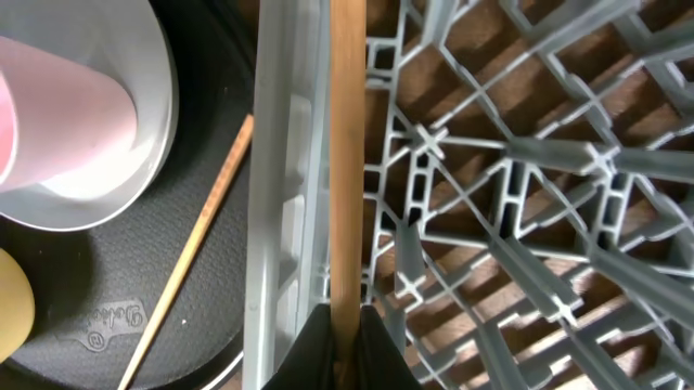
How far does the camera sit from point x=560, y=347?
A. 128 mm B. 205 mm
B
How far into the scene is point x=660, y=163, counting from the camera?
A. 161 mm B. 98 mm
A
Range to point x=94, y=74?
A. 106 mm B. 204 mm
B
